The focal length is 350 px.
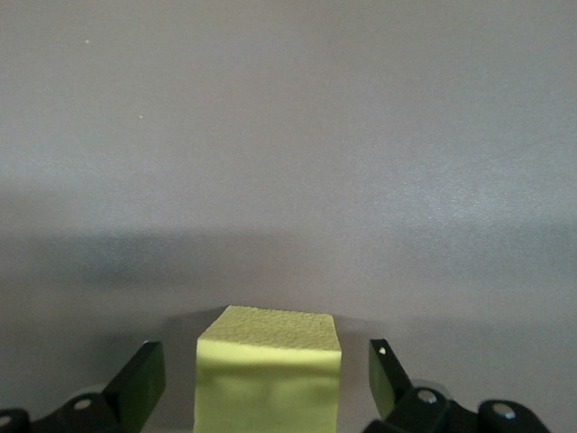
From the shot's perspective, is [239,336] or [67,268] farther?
[67,268]

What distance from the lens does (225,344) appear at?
0.14 metres

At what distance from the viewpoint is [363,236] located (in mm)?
199

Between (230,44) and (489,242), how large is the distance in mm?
189

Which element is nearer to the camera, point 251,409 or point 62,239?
point 251,409

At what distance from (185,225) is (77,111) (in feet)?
0.32

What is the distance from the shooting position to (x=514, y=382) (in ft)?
0.63

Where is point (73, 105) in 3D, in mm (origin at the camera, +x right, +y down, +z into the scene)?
(-132, -69, 210)

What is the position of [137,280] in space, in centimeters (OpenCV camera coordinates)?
(-9.0, 3.7, 20.5)

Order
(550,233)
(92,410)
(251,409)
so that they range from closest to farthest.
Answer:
(92,410)
(251,409)
(550,233)

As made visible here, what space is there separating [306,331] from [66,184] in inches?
6.58

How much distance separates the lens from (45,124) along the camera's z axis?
8.30 inches

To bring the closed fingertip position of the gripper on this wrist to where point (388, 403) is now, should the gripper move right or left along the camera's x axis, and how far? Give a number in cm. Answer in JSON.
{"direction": "right", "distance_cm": 4.5}

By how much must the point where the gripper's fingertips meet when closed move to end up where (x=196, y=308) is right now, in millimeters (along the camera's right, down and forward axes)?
(-44, -7, 39)

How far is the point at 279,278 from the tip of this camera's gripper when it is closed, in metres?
0.04

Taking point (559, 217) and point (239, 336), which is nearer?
point (239, 336)

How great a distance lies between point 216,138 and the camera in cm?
20.5

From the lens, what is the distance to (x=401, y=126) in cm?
20.0

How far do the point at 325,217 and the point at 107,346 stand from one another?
0.489 feet

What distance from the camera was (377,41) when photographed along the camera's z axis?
202 mm

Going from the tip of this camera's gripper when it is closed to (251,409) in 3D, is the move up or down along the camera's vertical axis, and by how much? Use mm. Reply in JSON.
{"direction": "down", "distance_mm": 19}

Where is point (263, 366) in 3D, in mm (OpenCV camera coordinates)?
(-11, 61, 143)

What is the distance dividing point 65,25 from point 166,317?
7.37 inches

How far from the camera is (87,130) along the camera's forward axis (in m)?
0.21

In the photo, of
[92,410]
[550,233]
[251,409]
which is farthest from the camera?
[550,233]

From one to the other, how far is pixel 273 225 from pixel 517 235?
0.450 feet

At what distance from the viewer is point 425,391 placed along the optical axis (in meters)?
0.11
